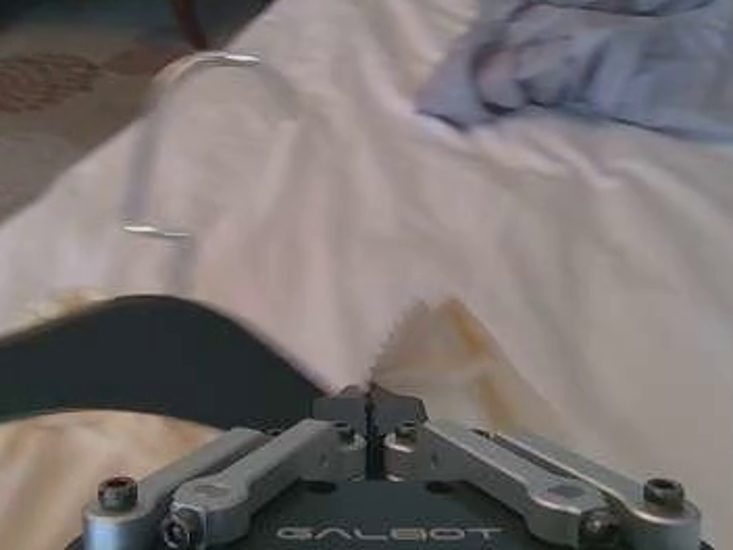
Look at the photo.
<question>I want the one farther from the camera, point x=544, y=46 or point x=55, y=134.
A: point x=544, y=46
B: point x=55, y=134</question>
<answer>B</answer>
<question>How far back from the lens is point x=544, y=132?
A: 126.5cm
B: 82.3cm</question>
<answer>B</answer>
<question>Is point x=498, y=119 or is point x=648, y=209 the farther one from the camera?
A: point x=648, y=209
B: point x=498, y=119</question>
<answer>B</answer>
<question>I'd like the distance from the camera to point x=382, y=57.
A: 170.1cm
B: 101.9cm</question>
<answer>B</answer>
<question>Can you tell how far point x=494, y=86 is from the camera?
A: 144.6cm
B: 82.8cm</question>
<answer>B</answer>
